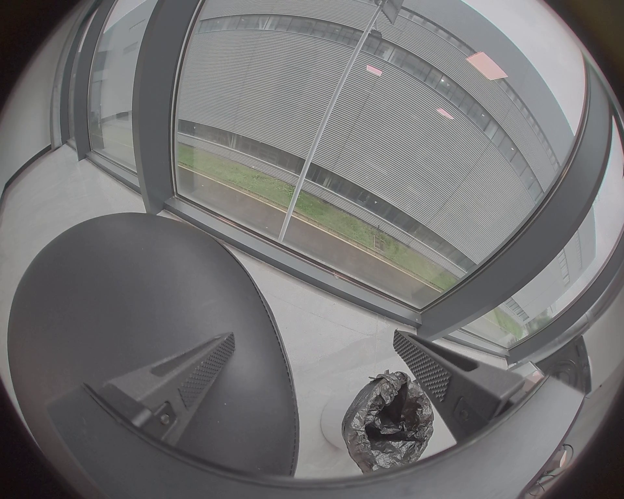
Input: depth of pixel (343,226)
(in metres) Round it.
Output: about 0.58 metres
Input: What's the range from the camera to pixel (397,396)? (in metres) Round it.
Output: about 0.30 metres
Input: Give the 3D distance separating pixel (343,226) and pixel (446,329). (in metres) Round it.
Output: about 0.62 metres
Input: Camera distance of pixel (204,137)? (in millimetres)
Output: about 467 millimetres
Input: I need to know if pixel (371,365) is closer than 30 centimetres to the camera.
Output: no
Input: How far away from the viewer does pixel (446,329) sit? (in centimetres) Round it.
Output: about 56 centimetres
